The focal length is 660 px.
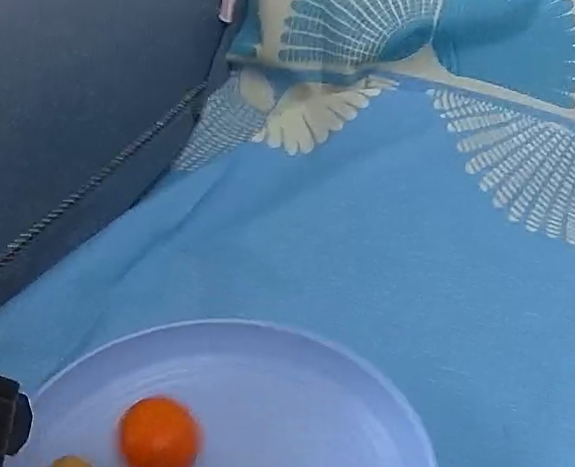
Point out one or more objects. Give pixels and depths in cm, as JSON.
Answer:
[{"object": "pale blue plate", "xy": [395, 418], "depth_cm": 28.5}, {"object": "blue patterned sheet", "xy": [484, 294], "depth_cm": 38.4}]

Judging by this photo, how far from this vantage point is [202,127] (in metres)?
0.57

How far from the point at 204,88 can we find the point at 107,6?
0.13 m

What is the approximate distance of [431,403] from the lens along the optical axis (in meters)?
0.32

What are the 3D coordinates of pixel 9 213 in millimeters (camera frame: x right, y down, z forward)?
(-169, -16, 380)

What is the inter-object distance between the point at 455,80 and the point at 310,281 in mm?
246

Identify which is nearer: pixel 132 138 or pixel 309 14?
pixel 132 138

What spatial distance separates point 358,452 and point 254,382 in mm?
66

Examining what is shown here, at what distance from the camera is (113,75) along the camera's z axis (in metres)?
0.46

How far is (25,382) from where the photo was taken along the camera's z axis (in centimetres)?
32.9

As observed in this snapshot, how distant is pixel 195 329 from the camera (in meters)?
0.33

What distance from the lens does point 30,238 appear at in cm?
39.9

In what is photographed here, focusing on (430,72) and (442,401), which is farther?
(430,72)

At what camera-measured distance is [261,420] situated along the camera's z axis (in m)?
0.30

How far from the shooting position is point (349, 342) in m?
0.36

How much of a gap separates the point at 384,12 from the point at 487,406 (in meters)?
0.35

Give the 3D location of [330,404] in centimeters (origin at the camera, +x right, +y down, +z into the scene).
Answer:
(2.0, 8.0, 30.4)

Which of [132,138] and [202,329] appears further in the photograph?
[132,138]
